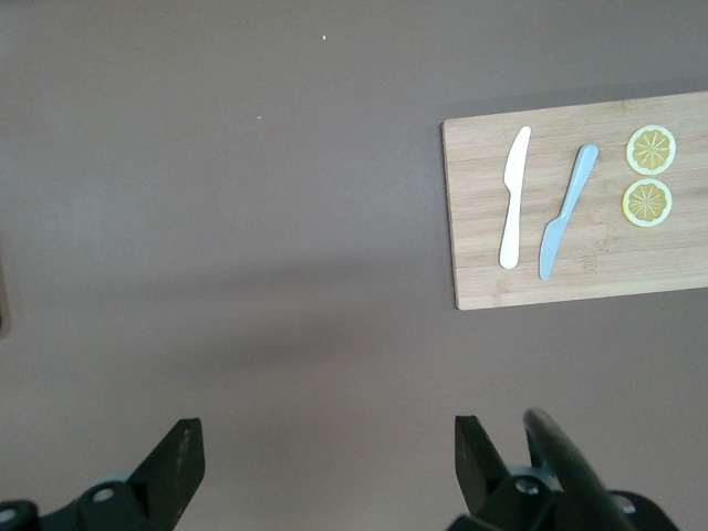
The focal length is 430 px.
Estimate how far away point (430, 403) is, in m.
0.57
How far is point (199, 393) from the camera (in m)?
0.58
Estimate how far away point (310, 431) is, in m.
0.58
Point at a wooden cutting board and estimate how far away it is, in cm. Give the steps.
Location: (608, 257)
Opposite edges: (573, 106), (591, 297)
Apparent span = sqrt((591 - 573)^2 + (297 - 106)^2) = 192 px
Actual span ≈ 23.5 cm
Distance from the camera = focal length * actual span / apparent span = 430 * 23.5 / 192 = 52.6 cm
